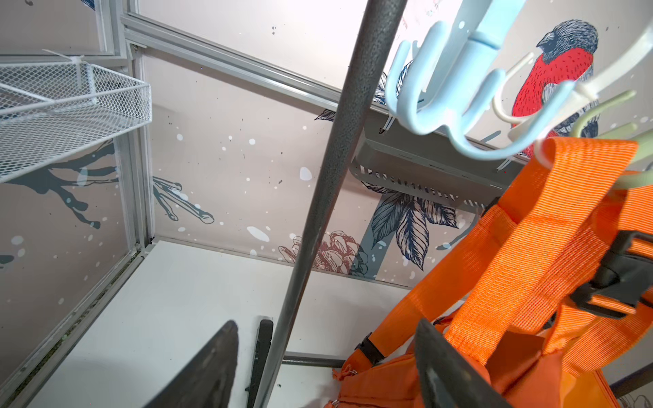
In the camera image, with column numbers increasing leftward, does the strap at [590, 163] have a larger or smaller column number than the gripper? Smaller
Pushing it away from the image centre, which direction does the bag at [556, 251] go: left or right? Right
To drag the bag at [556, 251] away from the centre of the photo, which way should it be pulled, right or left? Right
